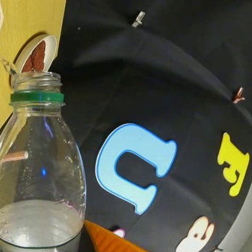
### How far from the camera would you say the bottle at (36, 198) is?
8.6 centimeters

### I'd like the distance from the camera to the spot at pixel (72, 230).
9.5 centimeters

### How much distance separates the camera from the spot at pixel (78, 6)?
80.1 centimeters

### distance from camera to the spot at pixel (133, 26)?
87.3 centimeters

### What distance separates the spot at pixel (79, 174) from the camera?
10.5 centimeters

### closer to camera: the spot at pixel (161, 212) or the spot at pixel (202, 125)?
the spot at pixel (161, 212)

